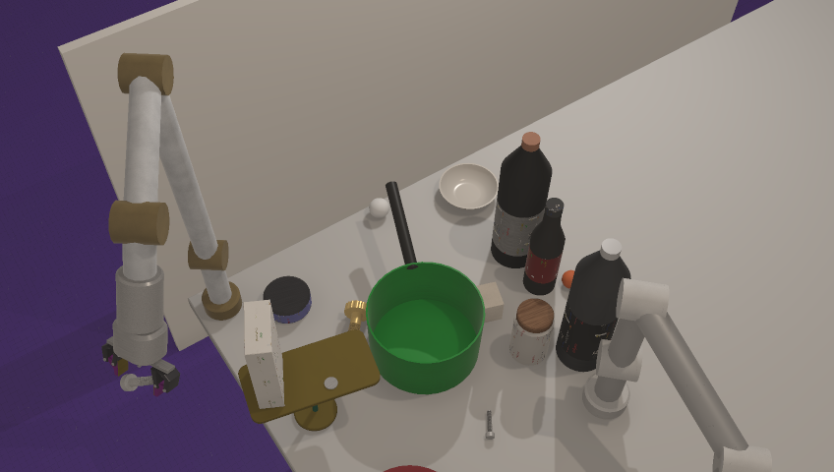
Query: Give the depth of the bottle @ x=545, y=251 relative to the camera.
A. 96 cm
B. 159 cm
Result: B. 159 cm
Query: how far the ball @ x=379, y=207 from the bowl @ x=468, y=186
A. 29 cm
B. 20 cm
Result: B. 20 cm
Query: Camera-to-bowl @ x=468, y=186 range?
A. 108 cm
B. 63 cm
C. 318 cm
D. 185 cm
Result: D. 185 cm
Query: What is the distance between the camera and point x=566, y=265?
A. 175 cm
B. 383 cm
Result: A. 175 cm
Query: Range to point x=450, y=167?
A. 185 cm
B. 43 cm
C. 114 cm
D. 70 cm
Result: A. 185 cm
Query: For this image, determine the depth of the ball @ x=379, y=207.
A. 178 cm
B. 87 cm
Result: A. 178 cm
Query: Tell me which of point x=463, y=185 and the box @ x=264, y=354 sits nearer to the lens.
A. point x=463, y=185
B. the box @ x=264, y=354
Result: B. the box @ x=264, y=354
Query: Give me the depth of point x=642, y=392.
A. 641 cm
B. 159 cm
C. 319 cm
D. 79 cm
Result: B. 159 cm
